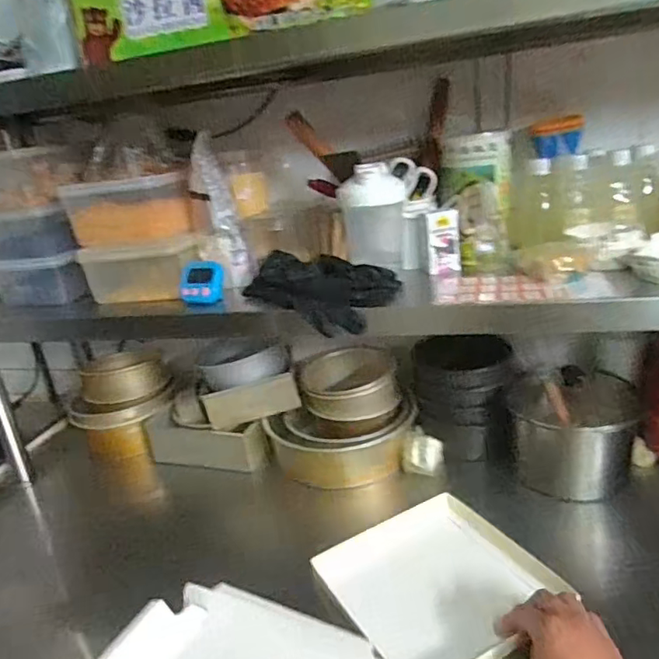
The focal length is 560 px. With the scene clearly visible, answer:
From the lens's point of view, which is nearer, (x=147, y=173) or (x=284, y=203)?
(x=147, y=173)

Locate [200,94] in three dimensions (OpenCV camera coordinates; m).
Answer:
(-0.211, -0.384, 0.909)

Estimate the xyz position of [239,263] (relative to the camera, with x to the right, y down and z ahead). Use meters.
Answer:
(-0.139, -0.103, 0.859)

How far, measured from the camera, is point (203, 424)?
0.975 metres

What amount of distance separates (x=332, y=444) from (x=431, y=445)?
167 millimetres

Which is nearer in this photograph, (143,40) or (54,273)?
(143,40)

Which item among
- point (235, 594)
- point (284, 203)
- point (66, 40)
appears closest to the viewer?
point (235, 594)

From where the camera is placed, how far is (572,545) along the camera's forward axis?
0.853m

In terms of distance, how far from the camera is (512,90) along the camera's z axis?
2.720ft

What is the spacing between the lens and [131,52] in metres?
0.706

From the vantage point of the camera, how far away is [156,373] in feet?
3.681

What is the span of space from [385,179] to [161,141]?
1.356 feet

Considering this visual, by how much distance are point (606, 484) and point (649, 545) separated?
0.135m

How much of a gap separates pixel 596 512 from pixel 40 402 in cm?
110.6

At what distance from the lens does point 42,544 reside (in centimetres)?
107.4

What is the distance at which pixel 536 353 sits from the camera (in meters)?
0.928

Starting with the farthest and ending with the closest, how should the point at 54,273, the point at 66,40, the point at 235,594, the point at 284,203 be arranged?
the point at 284,203 > the point at 54,273 > the point at 66,40 > the point at 235,594

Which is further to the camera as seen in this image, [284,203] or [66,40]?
[284,203]

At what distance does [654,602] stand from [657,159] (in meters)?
0.653

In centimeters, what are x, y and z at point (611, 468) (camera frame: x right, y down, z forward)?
(41.0, 20.2, 80.6)

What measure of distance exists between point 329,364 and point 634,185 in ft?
1.754

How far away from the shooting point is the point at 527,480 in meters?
0.859

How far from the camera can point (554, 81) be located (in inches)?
31.82
